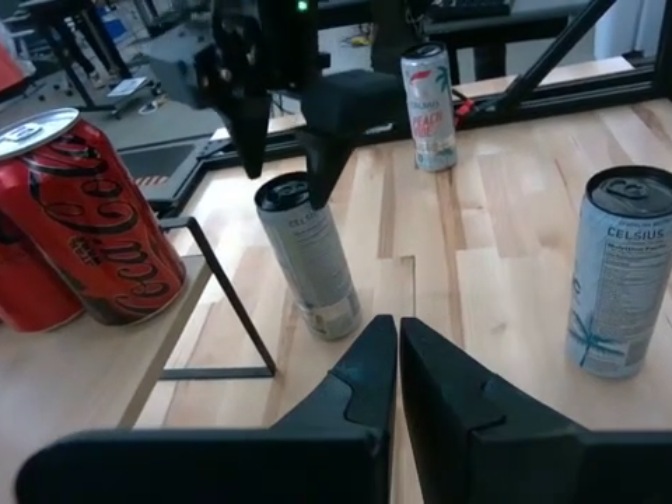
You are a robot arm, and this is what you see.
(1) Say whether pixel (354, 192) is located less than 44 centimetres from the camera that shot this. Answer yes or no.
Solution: No.
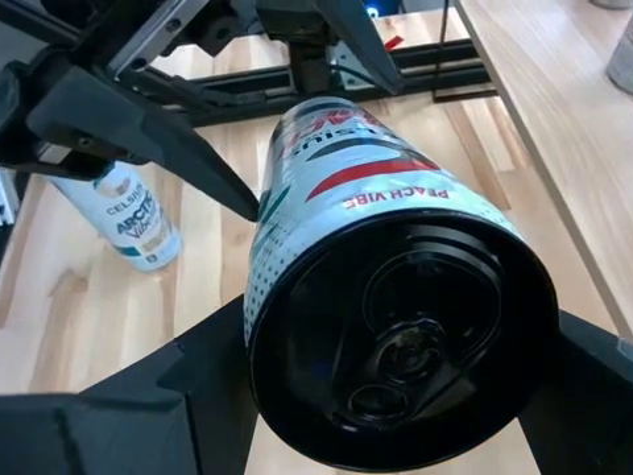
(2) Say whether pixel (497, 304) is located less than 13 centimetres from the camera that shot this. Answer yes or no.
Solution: Yes.
